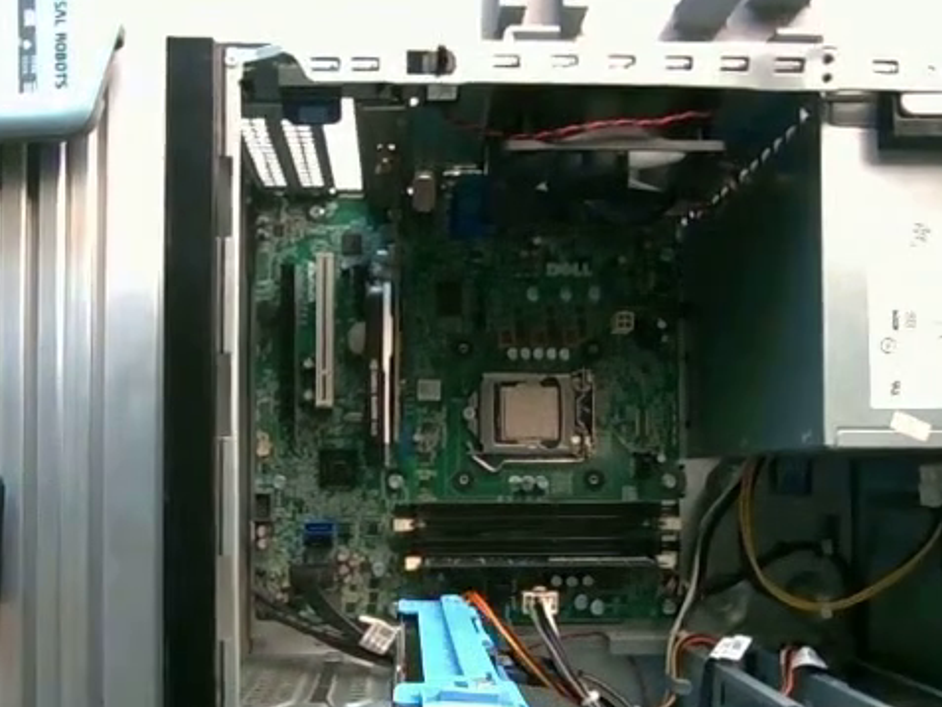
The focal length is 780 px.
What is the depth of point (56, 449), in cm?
45.9
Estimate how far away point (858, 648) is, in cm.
44.3
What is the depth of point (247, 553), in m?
0.423
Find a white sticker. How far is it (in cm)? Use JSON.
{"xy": [921, 283], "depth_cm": 31.0}
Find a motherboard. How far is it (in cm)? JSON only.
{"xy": [465, 405], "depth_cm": 44.7}
